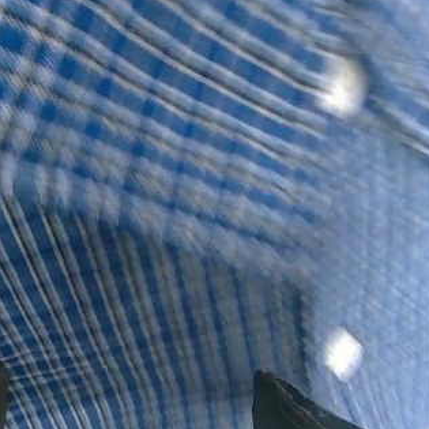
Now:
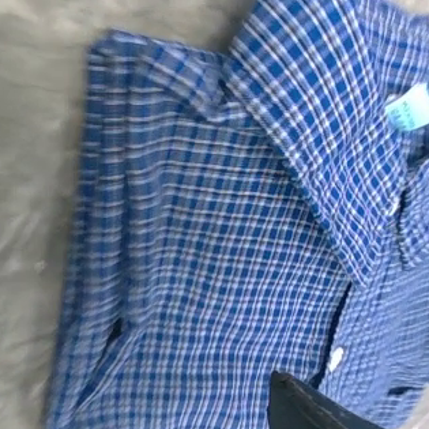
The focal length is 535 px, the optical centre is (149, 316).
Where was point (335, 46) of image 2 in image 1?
out of view
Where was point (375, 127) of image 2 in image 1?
out of view
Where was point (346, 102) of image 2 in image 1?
out of view
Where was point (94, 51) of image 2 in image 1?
out of view
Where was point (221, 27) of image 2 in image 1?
out of view
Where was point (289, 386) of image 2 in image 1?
on the gripper
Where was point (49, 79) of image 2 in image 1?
out of view
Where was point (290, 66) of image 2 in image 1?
out of view
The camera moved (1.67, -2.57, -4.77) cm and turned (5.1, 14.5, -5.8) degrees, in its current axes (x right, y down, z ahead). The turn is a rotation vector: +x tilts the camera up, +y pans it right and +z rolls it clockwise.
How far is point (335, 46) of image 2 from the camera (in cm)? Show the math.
In image 1: out of view, so can't triangulate
Depth ≈ 17.2 cm
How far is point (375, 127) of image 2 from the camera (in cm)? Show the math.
In image 1: out of view, so can't triangulate
Depth ≈ 19.5 cm
